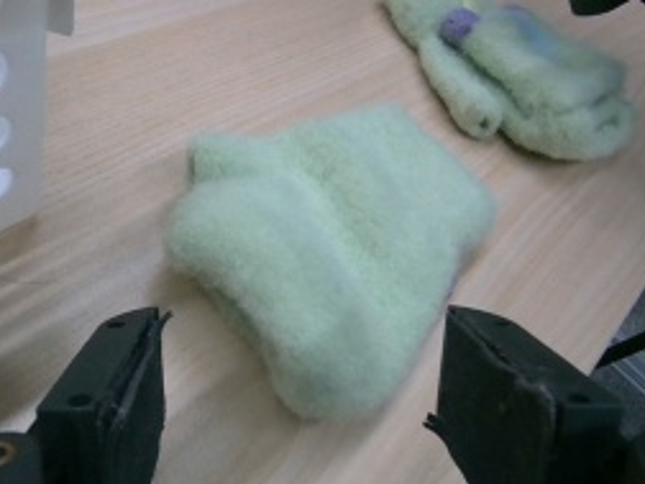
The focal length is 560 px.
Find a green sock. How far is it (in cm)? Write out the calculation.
Location: (334, 242)
Endpoints: (223, 134), (426, 337)
Size in the image = sqrt((426 - 223)**2 + (337 - 134)**2) = 287 px
Physical size ~ 8.3 cm
Depth = focal length * physical size / size in the image = 560 * 8.3 / 287 = 16.2 cm
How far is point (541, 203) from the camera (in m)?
0.220
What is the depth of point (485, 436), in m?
0.084
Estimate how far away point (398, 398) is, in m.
0.153
